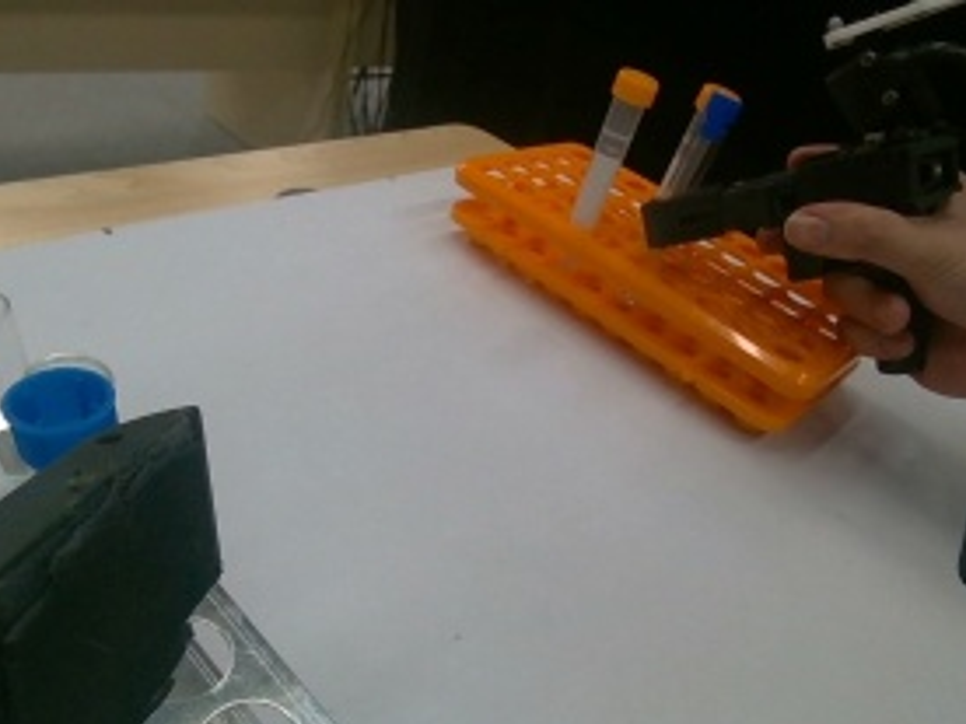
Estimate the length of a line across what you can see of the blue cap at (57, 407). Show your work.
Real size ≈ 1.7 cm
Endpoints: (12, 434), (105, 379)
Size in the image = √((105 - 12)² + (434 - 379)²) = 108 px
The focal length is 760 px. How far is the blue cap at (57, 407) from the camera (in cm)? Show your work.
Distance from the camera = focal length × real size / size in the image = 760 × 1.7 / 108 = 12.0 cm
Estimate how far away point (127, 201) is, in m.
0.452
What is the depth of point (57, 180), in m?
0.450
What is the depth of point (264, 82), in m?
1.872
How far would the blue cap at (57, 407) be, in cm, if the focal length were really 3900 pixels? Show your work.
Distance from the camera = focal length × real size / size in the image = 3900 × 1.7 / 108 = 61.4 cm
